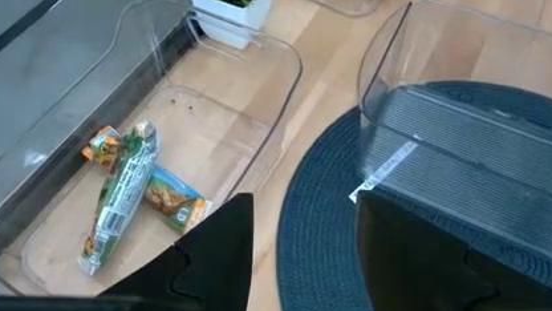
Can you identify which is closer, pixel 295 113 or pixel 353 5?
pixel 295 113

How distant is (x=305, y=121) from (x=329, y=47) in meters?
0.110

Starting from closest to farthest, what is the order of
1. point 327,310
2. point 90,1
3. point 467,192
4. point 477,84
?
point 327,310
point 467,192
point 477,84
point 90,1

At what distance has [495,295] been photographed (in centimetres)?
6.0

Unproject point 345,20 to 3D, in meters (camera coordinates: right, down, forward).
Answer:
(0.083, -0.163, 0.517)

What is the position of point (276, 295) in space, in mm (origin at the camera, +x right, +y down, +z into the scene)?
(0, 110, 344)

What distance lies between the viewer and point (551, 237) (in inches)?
14.79

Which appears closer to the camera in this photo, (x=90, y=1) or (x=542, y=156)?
(x=542, y=156)

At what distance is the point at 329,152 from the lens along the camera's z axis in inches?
16.33

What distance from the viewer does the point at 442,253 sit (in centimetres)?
7.4

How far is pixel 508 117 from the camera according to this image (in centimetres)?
44.4

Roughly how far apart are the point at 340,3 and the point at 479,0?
176 mm

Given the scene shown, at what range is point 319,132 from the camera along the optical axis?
429 mm

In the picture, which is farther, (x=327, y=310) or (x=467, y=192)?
(x=467, y=192)

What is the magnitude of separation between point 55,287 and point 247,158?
0.643ft

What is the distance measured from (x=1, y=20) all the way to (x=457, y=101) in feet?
6.223

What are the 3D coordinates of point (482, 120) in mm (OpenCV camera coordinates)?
(206, -36, 440)

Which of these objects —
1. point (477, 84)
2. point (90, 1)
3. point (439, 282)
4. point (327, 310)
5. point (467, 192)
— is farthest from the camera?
point (90, 1)

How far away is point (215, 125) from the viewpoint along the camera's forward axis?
42.8cm

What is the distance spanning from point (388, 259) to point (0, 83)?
5.894 feet

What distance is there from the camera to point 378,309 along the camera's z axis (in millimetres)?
92

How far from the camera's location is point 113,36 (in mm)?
1658

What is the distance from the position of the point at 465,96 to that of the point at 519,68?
8.2 cm
